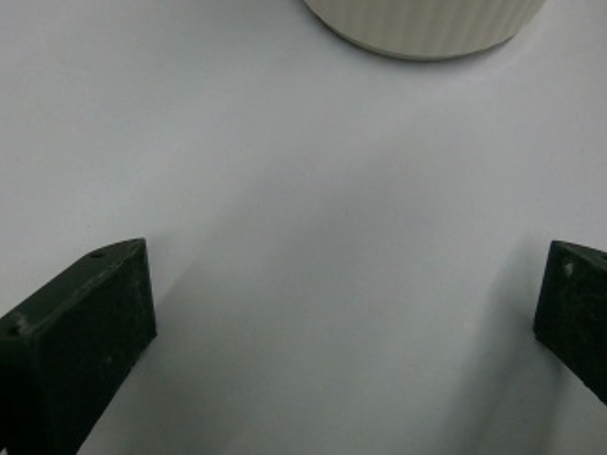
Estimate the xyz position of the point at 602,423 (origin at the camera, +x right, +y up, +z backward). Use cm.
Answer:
(6.6, -4.3, -8.9)

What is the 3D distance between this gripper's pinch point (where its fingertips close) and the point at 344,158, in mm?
27

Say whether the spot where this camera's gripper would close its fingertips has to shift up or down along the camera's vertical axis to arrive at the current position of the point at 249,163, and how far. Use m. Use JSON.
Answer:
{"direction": "up", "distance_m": 0.025}

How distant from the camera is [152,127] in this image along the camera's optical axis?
120 mm

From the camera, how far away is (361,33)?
0.12m

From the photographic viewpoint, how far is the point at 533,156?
0.12 meters

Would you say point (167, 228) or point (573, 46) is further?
point (573, 46)

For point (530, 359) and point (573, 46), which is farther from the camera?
point (573, 46)

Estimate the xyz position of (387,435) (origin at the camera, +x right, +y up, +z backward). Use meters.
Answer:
(0.018, -0.045, -0.089)

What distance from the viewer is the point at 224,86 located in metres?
0.12

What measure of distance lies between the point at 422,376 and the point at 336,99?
0.08m

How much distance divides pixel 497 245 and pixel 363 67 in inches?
2.63

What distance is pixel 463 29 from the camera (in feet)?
0.37

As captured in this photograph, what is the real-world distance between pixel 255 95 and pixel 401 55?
46 millimetres

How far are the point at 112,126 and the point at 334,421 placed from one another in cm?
10.0

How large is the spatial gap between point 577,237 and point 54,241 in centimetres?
13.6

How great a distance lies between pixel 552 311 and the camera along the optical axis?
8.2 cm

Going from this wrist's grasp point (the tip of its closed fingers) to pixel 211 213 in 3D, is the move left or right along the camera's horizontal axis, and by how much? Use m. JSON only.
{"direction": "left", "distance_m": 0.035}

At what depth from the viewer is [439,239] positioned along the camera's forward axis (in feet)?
0.35

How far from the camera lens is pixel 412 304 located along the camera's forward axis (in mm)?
100

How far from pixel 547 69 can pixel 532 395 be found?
98 mm

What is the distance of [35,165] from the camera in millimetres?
116

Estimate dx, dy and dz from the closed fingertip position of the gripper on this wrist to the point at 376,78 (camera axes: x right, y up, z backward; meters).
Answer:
(0.012, 0.053, -0.012)

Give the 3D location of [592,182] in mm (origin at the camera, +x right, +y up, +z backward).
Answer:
(80, 12, -112)

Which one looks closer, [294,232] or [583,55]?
[294,232]
